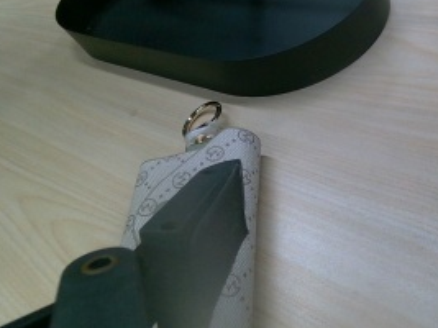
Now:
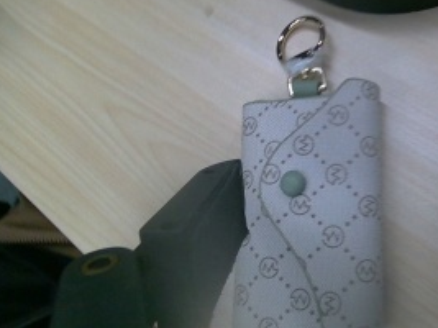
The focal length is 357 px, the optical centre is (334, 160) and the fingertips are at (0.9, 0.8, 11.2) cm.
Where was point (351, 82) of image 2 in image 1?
[229, 130]
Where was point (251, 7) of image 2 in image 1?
[169, 105]
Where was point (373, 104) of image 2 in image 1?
[249, 146]
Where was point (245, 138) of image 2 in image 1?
[136, 189]
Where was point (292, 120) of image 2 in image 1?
[178, 166]
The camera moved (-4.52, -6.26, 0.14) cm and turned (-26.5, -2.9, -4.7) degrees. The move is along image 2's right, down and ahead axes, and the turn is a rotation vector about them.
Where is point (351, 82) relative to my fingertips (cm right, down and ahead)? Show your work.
Same point in image 1: (229, 130)
Lens distortion: small
With the camera's turn undone = (229, 130) rotated by (26.5, 2.9, 4.7) degrees = (243, -65)
Shift in y = -65 - 82 = -147 px
Pixels from centre = -65 - 160 = -225 px
Depth = (focal length * move down - pixels from centre * move ahead) / shift = (357 * (-6.26) - (-225) * 0.14) / (-147) = (-2234.82 - (-31.5)) / (-147) = -2203.32 / (-147) = 15.0 cm
Right of the camera = (x - centre x) * depth / focal length = (351 - 334) * 15.0 / 357 = 0.7 cm
Down from the camera = (y - centre y) * depth / focal length = (82 - 160) * 15.0 / 357 = -3.3 cm
From the fingertips = (right, down, depth) - fingertips = (0.7, -3.3, 15.0) - (0.9, 0.8, 11.2) = (-0.2, -4.1, 3.8) cm
If I closed now, would that point be between the fingertips? no
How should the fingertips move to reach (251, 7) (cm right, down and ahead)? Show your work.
Same point in image 1: (169, 105)
Lens distortion: small
With the camera's turn undone = (169, 105) rotated by (26.5, 2.9, 4.7) degrees = (171, -105)
Shift in y = -105 - 7 = -112 px
Pixels from centre = -105 - 160 = -265 px
Depth = (focal length * move down - pixels from centre * move ahead) / shift = (357 * (-6.26) - (-265) * 0.14) / (-112) = (-2234.82 - (-37.1)) / (-112) = -2197.72 / (-112) = 19.6 cm
Right of the camera = (x - centre x) * depth / focal length = (251 - 334) * 19.6 / 357 = -4.6 cm
Down from the camera = (y - centre y) * depth / focal length = (7 - 160) * 19.6 / 357 = -8.4 cm
From the fingertips = (right, down, depth) - fingertips = (-4.6, -8.4, 19.6) - (0.9, 0.8, 11.2) = (-5.5, -9.2, 8.4) cm
If I closed now, would that point be between the fingertips? no
